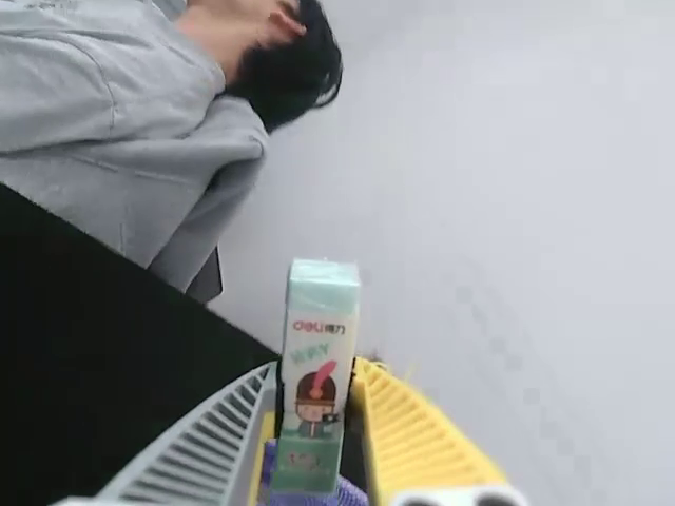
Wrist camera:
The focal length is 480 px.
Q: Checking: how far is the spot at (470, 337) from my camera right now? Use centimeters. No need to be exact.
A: 69 cm
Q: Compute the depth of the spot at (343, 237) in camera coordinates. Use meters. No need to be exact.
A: 0.85 m
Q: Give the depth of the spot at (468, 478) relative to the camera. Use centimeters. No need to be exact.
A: 8 cm
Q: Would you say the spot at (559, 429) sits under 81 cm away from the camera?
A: yep
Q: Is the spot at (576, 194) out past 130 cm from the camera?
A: nope
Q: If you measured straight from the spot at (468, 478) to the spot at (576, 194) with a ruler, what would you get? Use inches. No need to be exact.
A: 28 in
